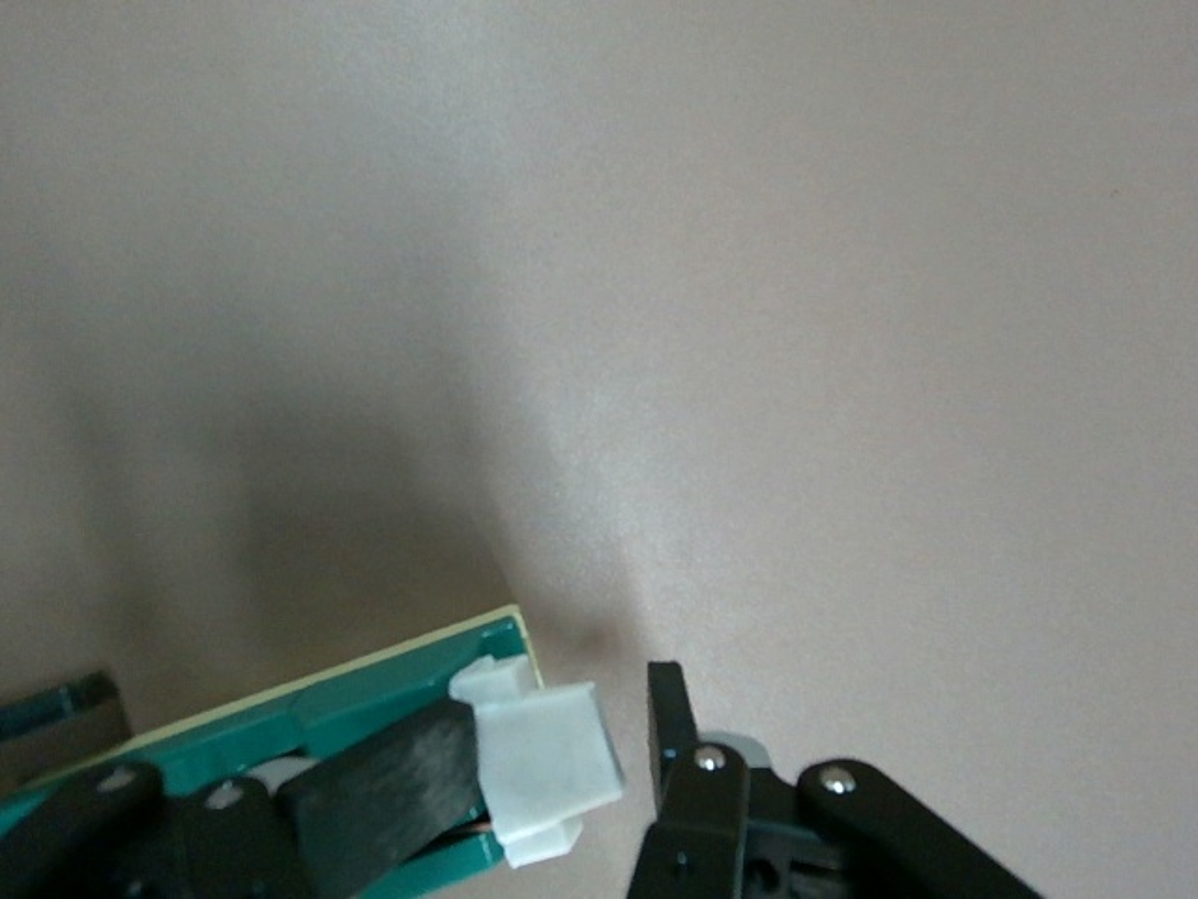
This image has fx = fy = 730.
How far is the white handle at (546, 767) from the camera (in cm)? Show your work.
Real size ~ 3.8 cm
Endpoints: (512, 659), (572, 846)
Apparent size = sqrt((572 - 512)**2 + (846 - 659)**2) = 196 px
Depth = focal length * real size / apparent size = 730 * 3.8 / 196 = 14.2 cm
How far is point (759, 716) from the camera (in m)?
0.203
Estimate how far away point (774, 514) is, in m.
0.207
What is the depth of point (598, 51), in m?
0.207
